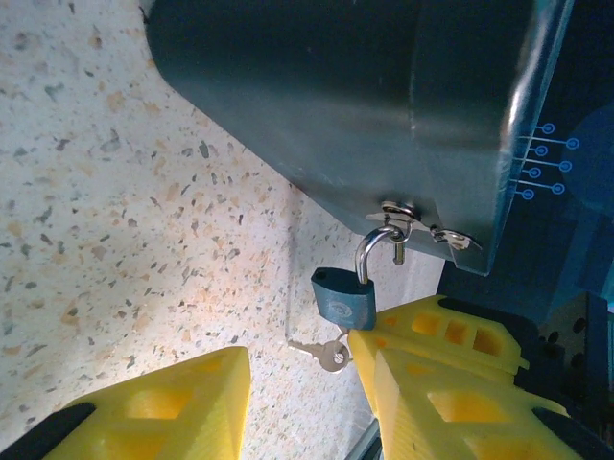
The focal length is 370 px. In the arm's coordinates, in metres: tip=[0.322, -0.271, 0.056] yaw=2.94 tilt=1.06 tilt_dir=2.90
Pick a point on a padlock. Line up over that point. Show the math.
Padlock: pixel (343, 298)
Spot straight below the gripper: (184, 307)
Error right in the image ≈ 0.048 m
Error up in the image ≈ -0.018 m (as if seen from straight overhead; perspective puts the point's pixel above the landing spot)
Image right, in the arm's axes = (cos(yaw), sin(yaw)) = (cos(2.94), sin(2.94)) = (-0.980, 0.200)
Image up, in the arm's axes = (-sin(yaw), cos(yaw)) = (-0.200, -0.980)
Move = error right × image right + error up × image up = 0.048 × (-0.980, 0.200) + (-0.018) × (-0.200, -0.980) = (-0.043, 0.027) m
New position = tip + move = (0.322, -0.271) + (-0.043, 0.027) = (0.279, -0.244) m
Distance to move = √((-0.043)² + 0.027²) = 0.051 m
Already lined up (within 0.02 m)? 0.051 ≥ 0.02, so no
